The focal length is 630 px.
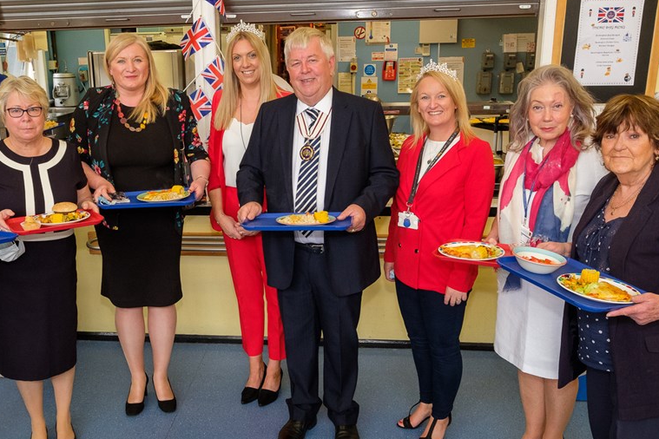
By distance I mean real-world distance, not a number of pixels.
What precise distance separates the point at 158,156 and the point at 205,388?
1.37 meters

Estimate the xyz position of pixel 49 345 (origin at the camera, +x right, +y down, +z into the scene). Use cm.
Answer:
(-122, 55, 266)

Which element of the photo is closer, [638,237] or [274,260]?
[638,237]

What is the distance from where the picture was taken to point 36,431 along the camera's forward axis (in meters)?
2.78

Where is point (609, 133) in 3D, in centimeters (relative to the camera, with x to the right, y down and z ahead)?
(87, -27, 207)

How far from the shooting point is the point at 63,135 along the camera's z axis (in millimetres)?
4895

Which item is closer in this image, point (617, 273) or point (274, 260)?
point (617, 273)

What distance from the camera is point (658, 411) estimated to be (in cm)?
200

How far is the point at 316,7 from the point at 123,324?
6.70ft

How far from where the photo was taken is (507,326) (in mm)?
2751

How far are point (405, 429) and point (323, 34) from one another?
1.92 metres

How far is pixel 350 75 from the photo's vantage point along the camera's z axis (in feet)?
25.8

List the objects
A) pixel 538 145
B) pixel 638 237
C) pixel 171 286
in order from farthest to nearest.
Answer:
pixel 171 286
pixel 538 145
pixel 638 237

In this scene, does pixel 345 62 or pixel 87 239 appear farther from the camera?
pixel 345 62

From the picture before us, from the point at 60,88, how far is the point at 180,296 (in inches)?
184

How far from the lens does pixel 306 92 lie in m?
2.68

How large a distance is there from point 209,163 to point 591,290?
1.85 m

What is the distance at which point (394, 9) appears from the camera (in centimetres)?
360

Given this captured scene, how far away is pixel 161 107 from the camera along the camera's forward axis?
297cm

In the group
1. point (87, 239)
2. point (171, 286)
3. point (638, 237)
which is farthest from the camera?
point (87, 239)

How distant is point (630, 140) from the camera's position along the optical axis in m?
2.02

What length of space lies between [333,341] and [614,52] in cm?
223

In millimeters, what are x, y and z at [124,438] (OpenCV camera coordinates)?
(-1004, 1074, 2992)
